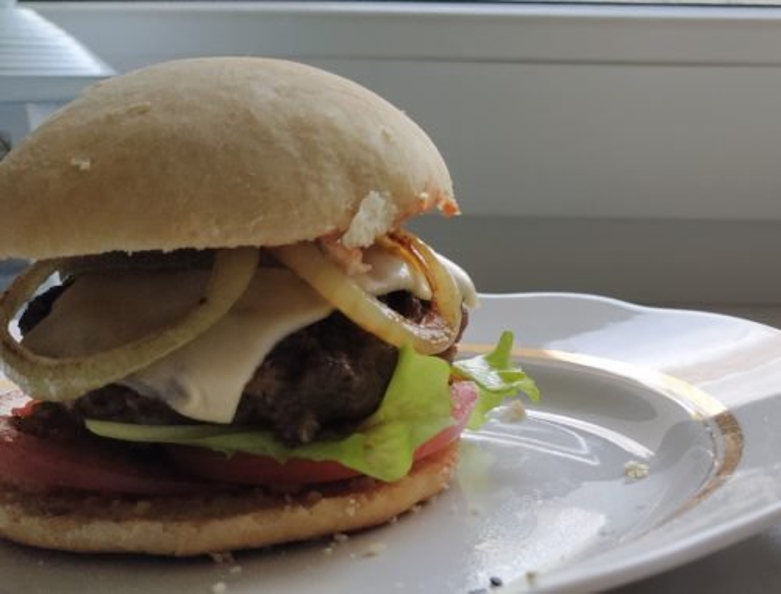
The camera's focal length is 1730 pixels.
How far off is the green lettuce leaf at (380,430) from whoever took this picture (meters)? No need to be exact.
0.36 m.
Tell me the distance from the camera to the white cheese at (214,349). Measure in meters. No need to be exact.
0.35 m.
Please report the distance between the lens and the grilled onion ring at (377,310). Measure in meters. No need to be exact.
0.36 m.
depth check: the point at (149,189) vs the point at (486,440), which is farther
The point at (486,440).
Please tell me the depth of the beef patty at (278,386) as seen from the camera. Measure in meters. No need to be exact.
0.35 m.
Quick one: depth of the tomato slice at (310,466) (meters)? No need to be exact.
0.36 m.
